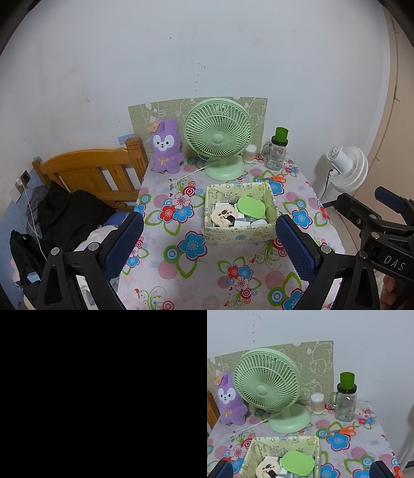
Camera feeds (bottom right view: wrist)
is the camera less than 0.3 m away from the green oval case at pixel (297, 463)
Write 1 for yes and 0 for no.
0
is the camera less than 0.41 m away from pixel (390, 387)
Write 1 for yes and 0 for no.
0
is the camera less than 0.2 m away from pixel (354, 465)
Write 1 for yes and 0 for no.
0
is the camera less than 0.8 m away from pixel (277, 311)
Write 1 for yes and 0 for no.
1
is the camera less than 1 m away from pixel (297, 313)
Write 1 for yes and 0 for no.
1
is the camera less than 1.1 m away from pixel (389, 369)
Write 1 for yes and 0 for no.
1
